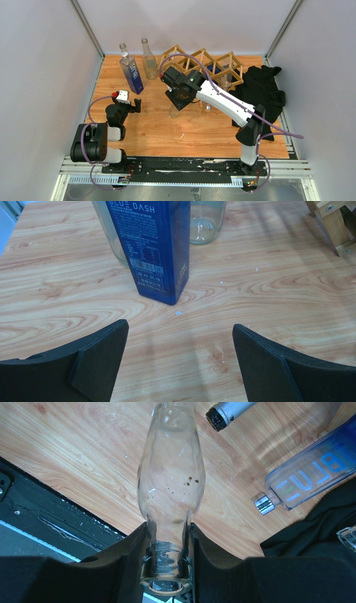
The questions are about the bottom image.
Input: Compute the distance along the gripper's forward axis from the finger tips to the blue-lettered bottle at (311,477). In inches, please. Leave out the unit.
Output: 4.5
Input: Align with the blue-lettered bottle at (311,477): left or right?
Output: right
